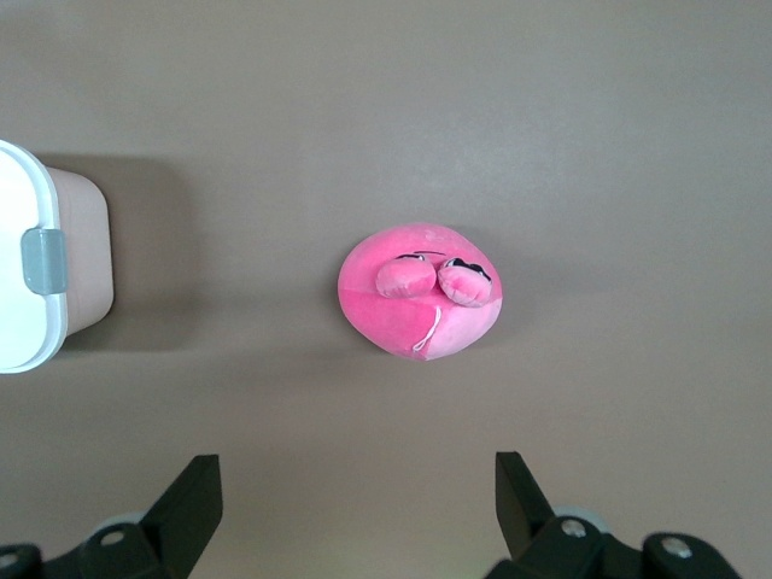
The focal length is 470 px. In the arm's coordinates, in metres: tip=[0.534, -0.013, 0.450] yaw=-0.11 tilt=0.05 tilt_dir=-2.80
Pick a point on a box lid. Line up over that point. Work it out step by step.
Box lid: pixel (33, 253)
Going straight down, the gripper lands at: (388, 307)
Error right in the picture ~ -0.342 m
Error up in the picture ~ 0.061 m
Picture right, in the arm's axes = (cos(yaw), sin(yaw)) = (cos(-0.11), sin(-0.11)) = (0.994, -0.110)
Picture up, in the arm's axes = (-sin(yaw), cos(yaw)) = (0.110, 0.994)
Move = error right * picture right + error up * picture up = -0.342 * (0.994, -0.110) + 0.061 * (0.110, 0.994) = (-0.333, 0.098) m
New position = tip + move = (0.534, -0.013) + (-0.333, 0.098) = (0.201, 0.085) m
Distance to move = sqrt((-0.333)**2 + 0.098**2) = 0.347 m
Already lined up (within 0.02 m)? 0.347 >= 0.02, so no
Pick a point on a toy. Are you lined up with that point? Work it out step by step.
Toy: pixel (419, 290)
Going straight down, the gripper lands at: (388, 307)
Error right in the picture ~ 0.030 m
Error up in the picture ~ 0.024 m
Picture right, in the arm's axes = (cos(yaw), sin(yaw)) = (cos(-0.11), sin(-0.11)) = (0.994, -0.110)
Picture up, in the arm's axes = (-sin(yaw), cos(yaw)) = (0.110, 0.994)
Move = error right * picture right + error up * picture up = 0.030 * (0.994, -0.110) + 0.024 * (0.110, 0.994) = (0.032, 0.021) m
New position = tip + move = (0.534, -0.013) + (0.032, 0.021) = (0.566, 0.008) m
Distance to move = sqrt(0.032**2 + 0.021**2) = 0.038 m
Lined up (within 0.02 m)? 0.038 >= 0.02, so no
